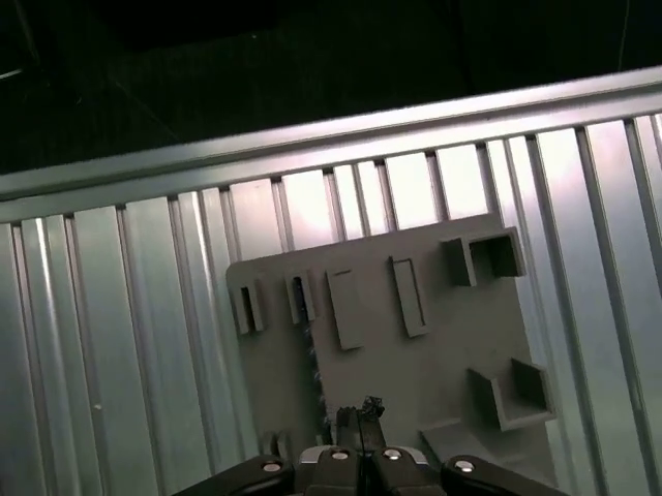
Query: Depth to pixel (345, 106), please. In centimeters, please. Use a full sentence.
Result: The estimated depth of pixel (345, 106) from the camera is 108.7 centimeters.
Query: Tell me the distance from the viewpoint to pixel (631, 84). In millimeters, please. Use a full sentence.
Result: Pixel (631, 84) appears at a camera distance of 313 millimeters.
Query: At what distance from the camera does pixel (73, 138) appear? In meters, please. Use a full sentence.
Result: Pixel (73, 138) is at a depth of 1.076 meters.
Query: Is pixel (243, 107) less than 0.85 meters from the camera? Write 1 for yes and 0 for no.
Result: 0
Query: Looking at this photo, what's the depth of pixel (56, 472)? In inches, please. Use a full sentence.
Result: Seen from the camera, pixel (56, 472) lies at a depth of 11.5 inches.
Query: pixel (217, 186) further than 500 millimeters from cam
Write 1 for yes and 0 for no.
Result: 0
